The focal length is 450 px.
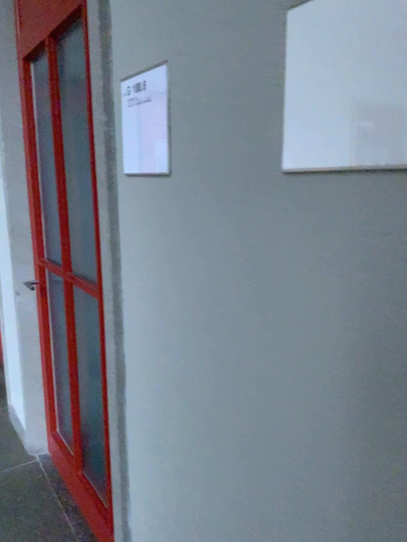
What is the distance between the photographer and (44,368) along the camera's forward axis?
2279mm

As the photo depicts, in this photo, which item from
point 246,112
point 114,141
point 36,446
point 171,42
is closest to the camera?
point 246,112

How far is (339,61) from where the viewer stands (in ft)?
1.78

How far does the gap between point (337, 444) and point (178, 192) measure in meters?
0.53

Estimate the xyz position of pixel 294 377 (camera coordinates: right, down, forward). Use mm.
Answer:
(136, 166, 666)

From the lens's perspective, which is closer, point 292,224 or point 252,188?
point 292,224

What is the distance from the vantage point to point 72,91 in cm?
242

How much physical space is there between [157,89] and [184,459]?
0.79 metres

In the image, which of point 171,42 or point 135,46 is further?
point 135,46

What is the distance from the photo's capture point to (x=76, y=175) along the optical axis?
7.55ft

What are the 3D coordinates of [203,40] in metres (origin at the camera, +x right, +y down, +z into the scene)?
(0.00, -0.38, 0.77)

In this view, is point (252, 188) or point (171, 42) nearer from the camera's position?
point (252, 188)

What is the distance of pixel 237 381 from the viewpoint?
79cm

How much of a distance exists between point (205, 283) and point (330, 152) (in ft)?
1.21

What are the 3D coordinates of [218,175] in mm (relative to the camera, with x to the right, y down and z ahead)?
(27, -154, 776)

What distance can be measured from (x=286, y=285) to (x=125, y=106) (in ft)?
2.11

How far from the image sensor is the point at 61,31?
1673 mm

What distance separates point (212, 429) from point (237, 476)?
99mm

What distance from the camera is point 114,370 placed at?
1.23 metres

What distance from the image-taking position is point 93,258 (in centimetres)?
191

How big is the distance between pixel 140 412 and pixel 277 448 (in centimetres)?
53

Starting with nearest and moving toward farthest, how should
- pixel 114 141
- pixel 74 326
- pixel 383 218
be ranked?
pixel 383 218
pixel 114 141
pixel 74 326

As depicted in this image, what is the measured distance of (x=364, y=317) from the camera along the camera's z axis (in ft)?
1.82
